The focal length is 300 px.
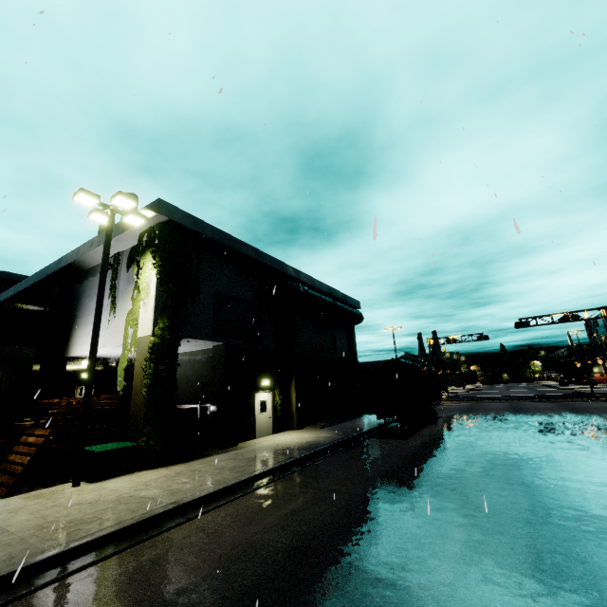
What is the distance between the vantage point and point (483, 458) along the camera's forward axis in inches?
438

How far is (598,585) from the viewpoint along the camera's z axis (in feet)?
13.8

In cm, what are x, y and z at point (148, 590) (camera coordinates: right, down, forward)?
(-237, 439, 464)

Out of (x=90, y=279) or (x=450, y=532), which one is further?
(x=90, y=279)

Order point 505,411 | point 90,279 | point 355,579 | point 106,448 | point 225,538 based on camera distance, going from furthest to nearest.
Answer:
point 505,411
point 90,279
point 106,448
point 225,538
point 355,579

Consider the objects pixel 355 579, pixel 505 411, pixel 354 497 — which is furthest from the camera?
pixel 505 411

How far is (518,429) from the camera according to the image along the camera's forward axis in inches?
661

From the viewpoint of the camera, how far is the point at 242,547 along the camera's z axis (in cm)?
575

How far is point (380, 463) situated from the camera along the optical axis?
36.9 ft

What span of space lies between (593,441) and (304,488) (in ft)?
42.3

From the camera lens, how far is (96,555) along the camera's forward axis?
5621 mm

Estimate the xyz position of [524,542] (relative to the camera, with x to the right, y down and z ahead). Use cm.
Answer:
(391, 425, 538)

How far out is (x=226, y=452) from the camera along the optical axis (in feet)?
43.7

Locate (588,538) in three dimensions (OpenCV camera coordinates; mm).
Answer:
(5091, 4193, 5422)

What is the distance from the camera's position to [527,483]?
8336 mm

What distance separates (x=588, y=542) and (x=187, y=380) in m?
16.5

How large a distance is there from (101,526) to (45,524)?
4.84ft

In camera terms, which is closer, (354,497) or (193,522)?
(193,522)

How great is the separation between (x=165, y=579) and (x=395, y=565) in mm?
3708

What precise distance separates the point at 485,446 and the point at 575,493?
234 inches

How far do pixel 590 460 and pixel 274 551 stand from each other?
11.1 meters

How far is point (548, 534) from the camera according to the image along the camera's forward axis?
5625 mm

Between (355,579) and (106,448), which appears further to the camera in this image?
(106,448)
